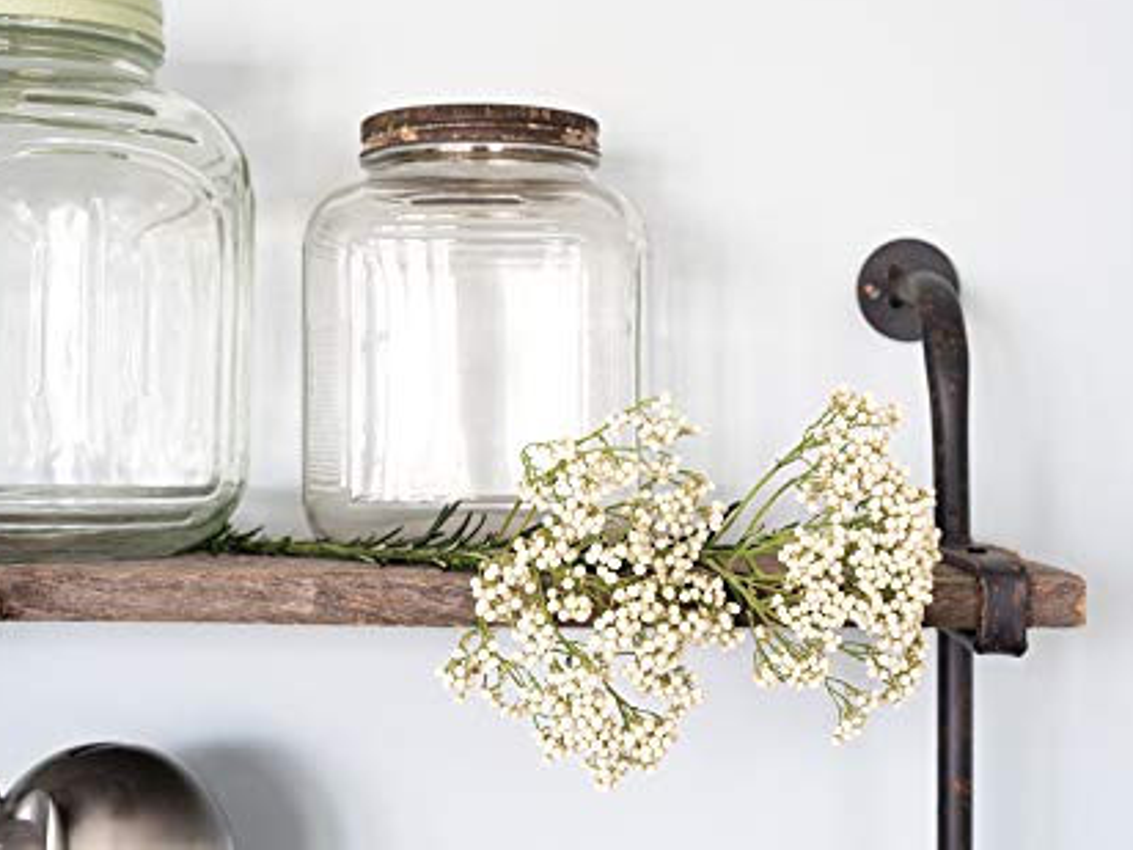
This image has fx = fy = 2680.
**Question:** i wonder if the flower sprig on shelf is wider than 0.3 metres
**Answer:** nope

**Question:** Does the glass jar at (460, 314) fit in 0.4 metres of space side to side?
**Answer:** yep

